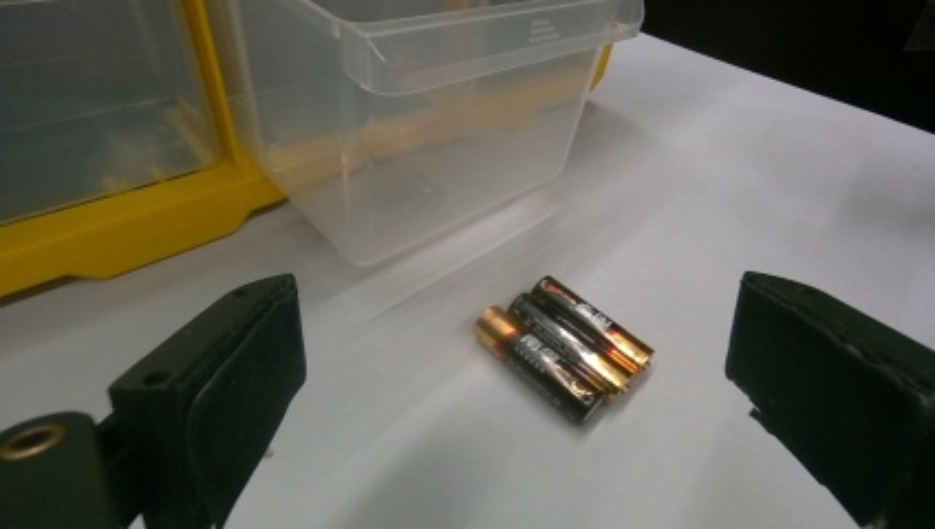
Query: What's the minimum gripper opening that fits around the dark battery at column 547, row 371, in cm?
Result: 1.4
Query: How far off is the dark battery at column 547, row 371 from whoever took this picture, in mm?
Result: 160
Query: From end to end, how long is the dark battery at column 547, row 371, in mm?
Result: 49
